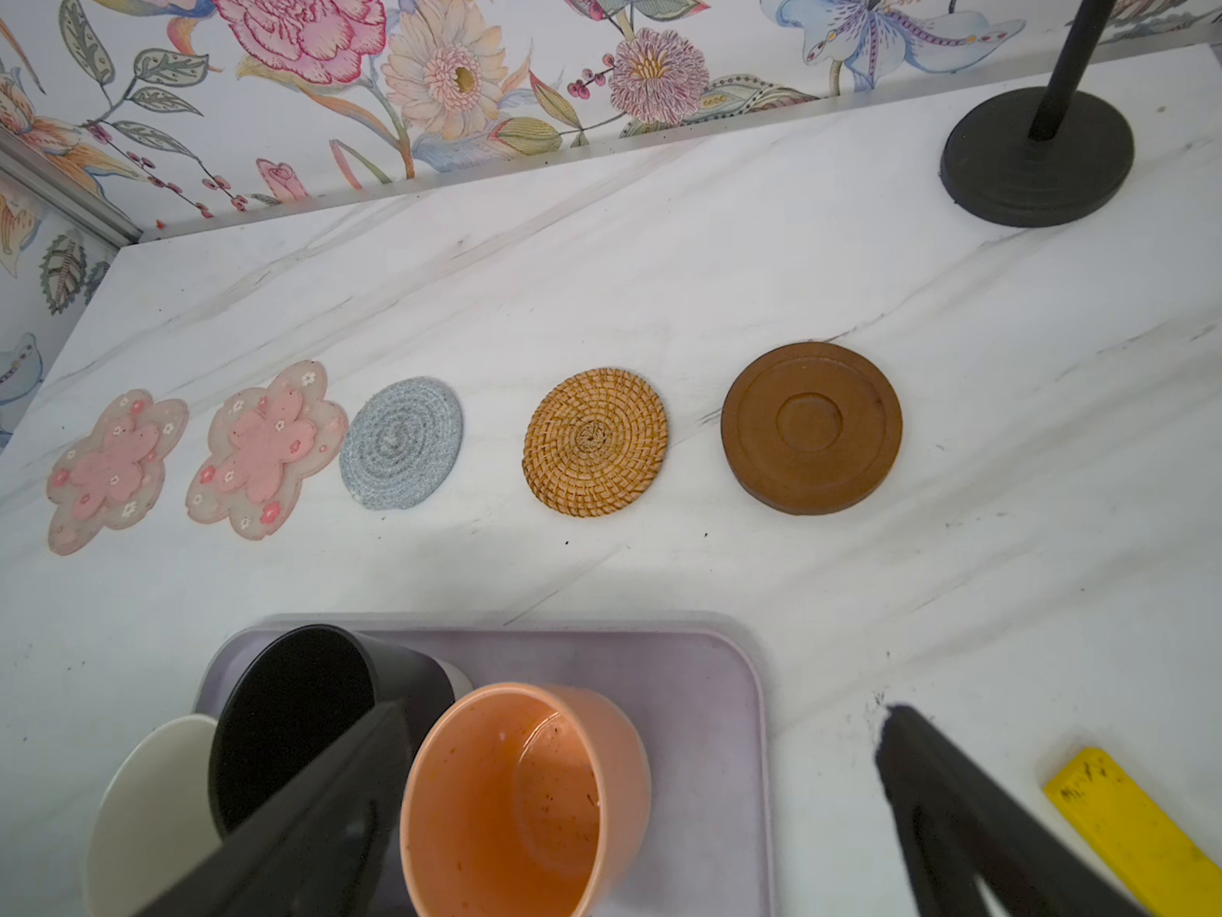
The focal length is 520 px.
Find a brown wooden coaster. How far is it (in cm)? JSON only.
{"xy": [812, 416], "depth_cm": 33.3}
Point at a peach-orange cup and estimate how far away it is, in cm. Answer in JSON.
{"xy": [527, 789], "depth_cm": 28.5}
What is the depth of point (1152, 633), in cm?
25.3
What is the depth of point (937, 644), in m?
0.274
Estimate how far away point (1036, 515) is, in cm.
28.6
